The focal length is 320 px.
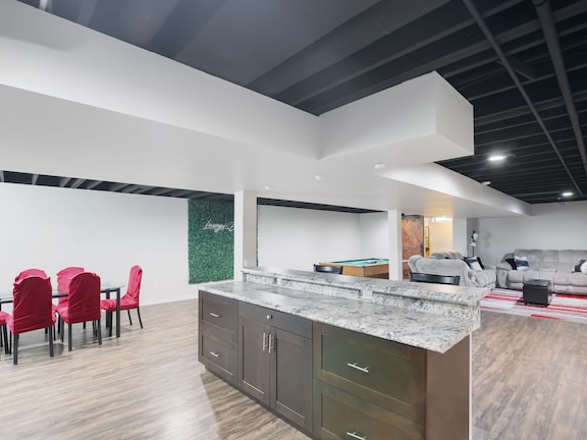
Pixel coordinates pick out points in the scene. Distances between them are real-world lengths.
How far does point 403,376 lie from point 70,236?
6.56 meters

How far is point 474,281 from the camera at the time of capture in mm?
7676

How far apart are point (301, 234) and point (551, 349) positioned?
682 centimetres

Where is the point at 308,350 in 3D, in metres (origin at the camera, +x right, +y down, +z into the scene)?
(0.10, 0.91, 2.22)

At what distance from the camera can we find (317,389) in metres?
2.14

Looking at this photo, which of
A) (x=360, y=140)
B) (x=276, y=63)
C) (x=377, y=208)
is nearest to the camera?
(x=276, y=63)

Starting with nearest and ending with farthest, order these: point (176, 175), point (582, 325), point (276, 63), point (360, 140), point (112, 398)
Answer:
point (276, 63) → point (360, 140) → point (112, 398) → point (176, 175) → point (582, 325)

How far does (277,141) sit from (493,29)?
145 cm

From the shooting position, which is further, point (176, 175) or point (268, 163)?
point (176, 175)

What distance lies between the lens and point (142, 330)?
5.03m

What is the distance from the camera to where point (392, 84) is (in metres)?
2.16

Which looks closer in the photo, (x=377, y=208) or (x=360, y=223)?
(x=377, y=208)

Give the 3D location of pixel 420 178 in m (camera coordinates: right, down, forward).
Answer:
(1.66, -0.54, 4.15)

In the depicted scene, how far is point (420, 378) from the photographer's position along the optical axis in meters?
1.65

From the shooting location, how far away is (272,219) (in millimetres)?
9303

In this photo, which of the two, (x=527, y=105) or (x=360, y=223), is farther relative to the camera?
(x=360, y=223)

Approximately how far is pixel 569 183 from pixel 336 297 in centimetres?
641

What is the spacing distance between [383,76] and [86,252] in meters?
6.44

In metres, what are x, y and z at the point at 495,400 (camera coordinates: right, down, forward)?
(1.81, 1.62, 2.85)

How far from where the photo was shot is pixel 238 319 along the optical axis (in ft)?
9.52

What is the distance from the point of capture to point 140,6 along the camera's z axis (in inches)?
58.3

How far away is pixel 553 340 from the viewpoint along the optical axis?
14.9ft

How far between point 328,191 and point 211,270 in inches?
170
